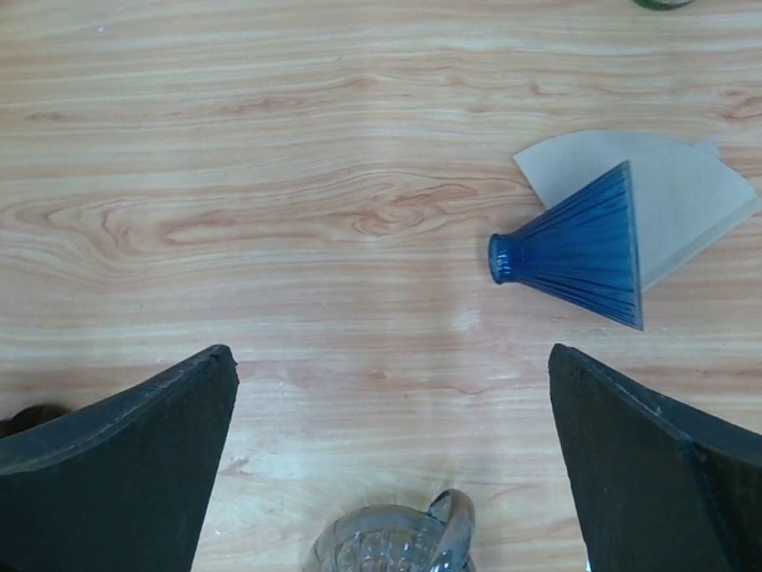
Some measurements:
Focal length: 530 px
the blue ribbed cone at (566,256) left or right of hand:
right
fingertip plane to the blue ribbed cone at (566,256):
11.7 cm
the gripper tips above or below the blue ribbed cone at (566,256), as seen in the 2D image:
below
